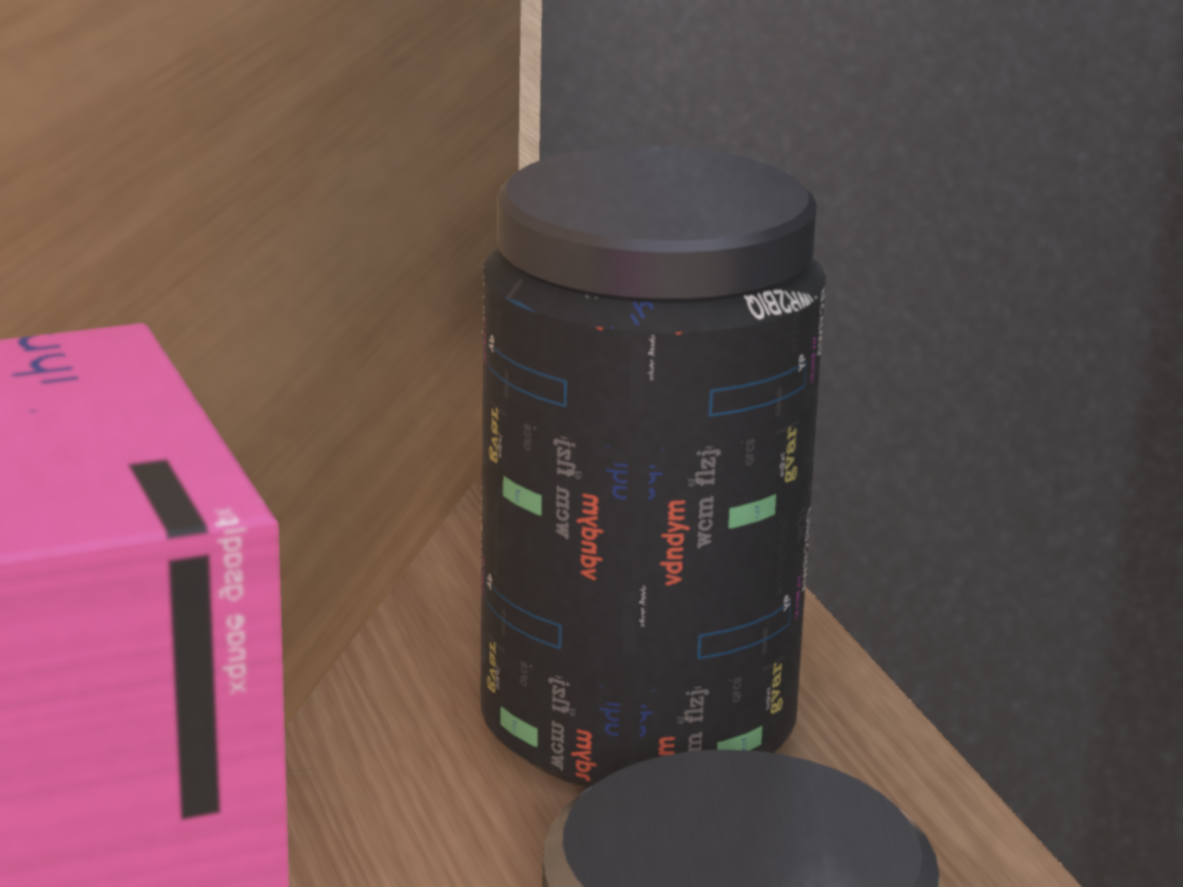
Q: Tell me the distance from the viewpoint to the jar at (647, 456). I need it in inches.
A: about 22.6 inches
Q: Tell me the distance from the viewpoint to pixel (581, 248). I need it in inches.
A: about 22.2 inches
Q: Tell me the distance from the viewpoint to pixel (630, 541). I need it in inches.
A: about 23.0 inches
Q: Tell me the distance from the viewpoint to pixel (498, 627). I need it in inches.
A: about 24.3 inches
